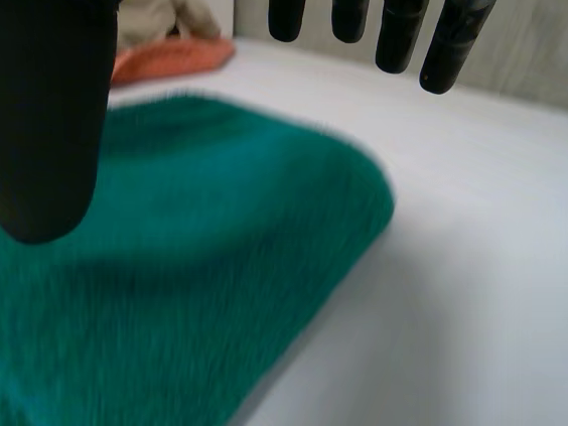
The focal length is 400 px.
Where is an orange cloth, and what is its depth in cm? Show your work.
Position in the image: (167, 58)
Opposite edges: (169, 38), (175, 76)
Span in the image = √((175 - 169)² + (76 - 38)²) = 38 px
Actual span ≈ 4.8 cm
Depth = focal length · actual span / span in the image = 400 · 4.8 / 38 = 50.5 cm
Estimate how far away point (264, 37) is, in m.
0.86
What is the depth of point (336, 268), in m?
0.20
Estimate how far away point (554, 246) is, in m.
0.23
